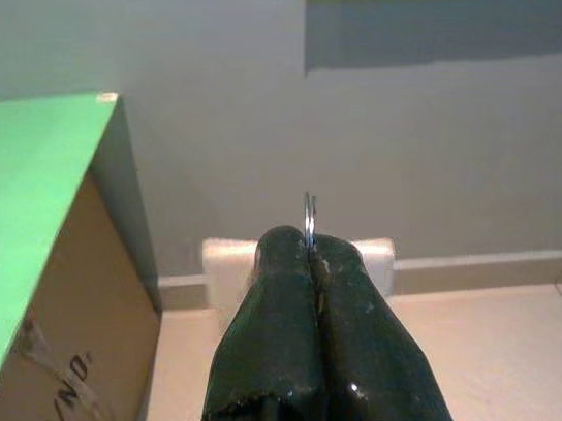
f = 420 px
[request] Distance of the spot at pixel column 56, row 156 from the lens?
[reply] 414 mm.
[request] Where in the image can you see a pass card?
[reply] Not in view.
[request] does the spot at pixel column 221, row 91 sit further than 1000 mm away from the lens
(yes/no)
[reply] No.
